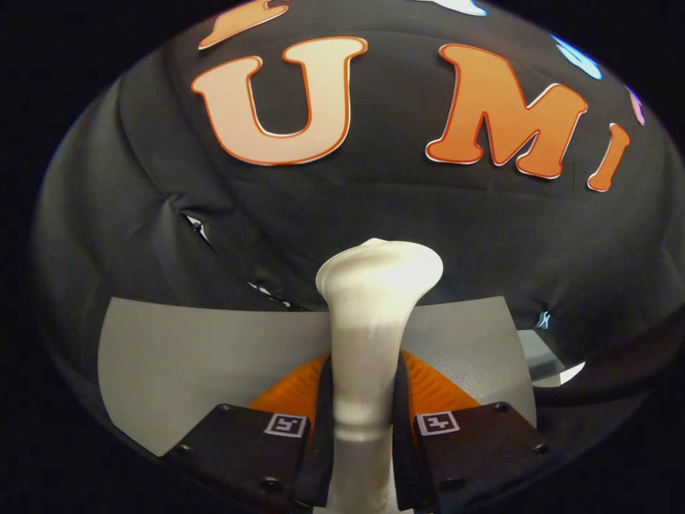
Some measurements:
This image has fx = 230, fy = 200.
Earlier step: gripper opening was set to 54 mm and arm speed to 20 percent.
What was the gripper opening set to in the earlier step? The gripper opening was set to 54 mm.
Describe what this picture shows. A gripper with orange and black fingers holds a smooth white object with a flared top, in front of a dark cloth with colourful letters on it.
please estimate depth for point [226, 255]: about 69 cm
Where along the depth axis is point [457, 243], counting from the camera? about 51 cm
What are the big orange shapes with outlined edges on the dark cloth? They are cut-out letters, including a U and an M.
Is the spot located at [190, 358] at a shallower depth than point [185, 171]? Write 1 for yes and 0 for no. 1
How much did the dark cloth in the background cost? I can't tell its price from the photo.
